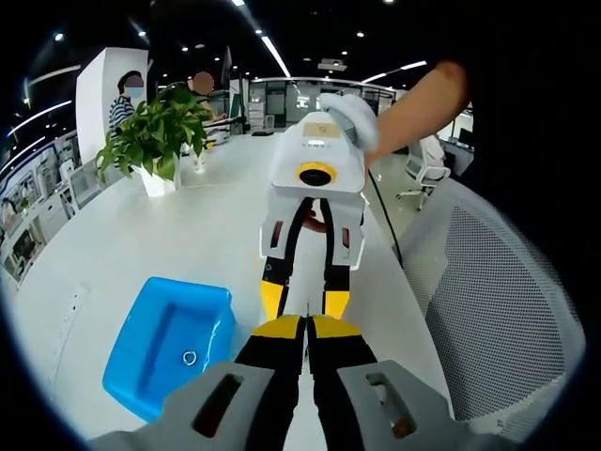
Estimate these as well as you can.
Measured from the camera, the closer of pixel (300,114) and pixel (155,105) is pixel (155,105).
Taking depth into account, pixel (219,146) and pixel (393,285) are 125 cm apart.
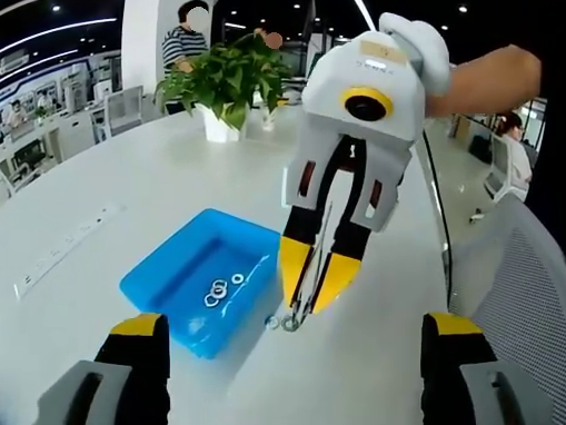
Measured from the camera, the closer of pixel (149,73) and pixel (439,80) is pixel (439,80).
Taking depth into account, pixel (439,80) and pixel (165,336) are 19 cm apart.
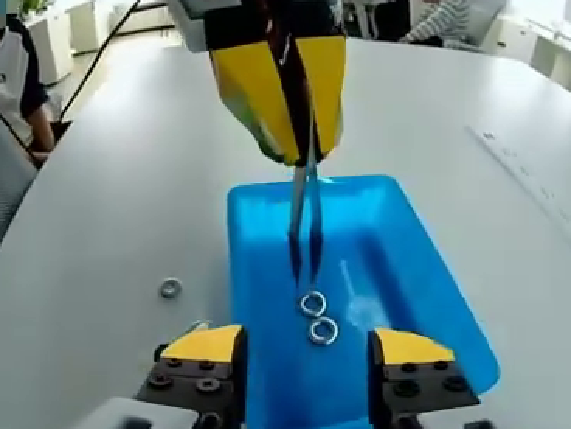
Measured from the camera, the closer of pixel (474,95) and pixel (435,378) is pixel (435,378).
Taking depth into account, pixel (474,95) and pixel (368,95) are 23 cm apart.
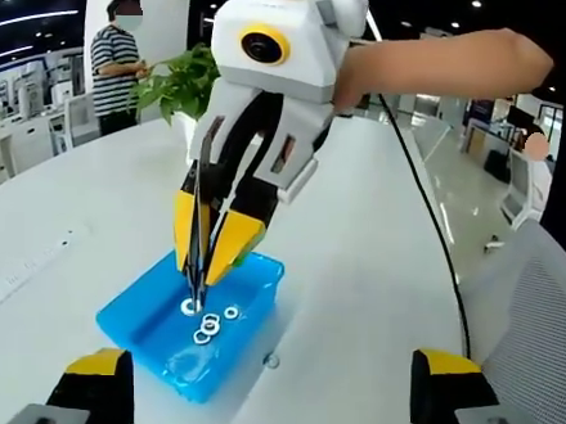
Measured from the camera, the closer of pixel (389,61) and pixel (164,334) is pixel (389,61).
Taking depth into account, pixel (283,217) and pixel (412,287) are 24 cm apart.
